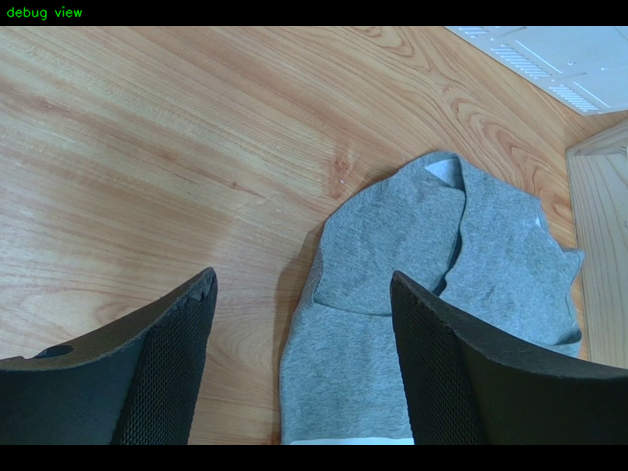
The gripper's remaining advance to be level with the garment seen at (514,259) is 119 mm.
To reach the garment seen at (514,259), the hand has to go right.
